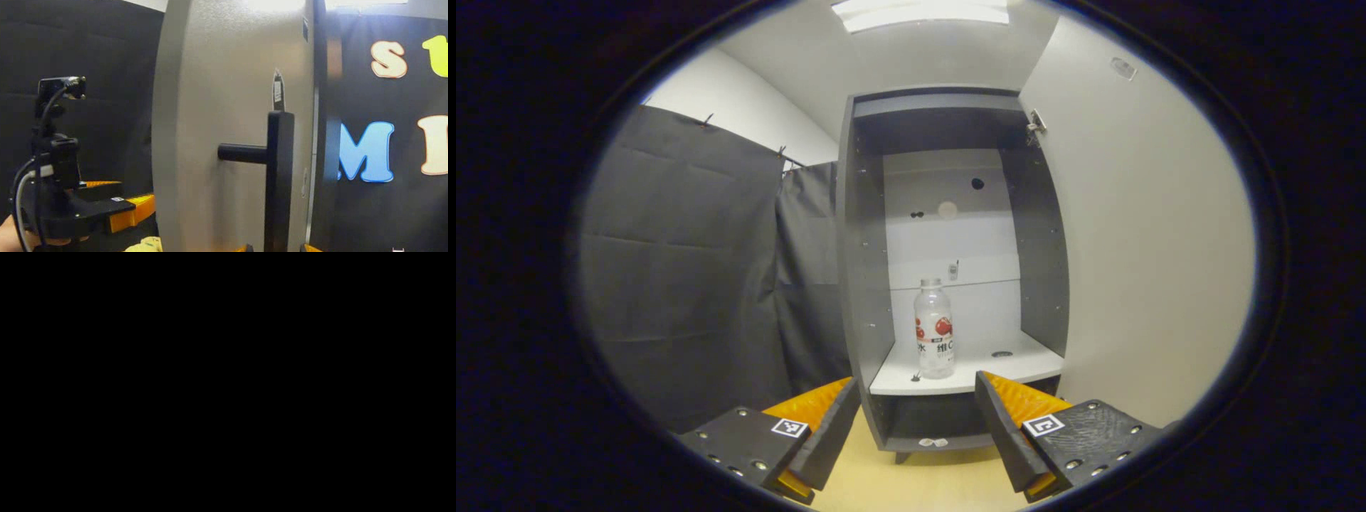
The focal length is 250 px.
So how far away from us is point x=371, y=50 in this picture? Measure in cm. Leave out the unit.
100.6
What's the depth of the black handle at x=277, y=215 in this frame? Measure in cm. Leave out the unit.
11.1
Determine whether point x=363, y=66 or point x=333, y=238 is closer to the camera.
point x=333, y=238
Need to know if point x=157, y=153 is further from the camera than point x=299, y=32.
no
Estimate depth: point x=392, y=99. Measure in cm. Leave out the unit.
87.2
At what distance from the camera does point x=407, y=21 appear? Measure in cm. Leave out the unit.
95.1
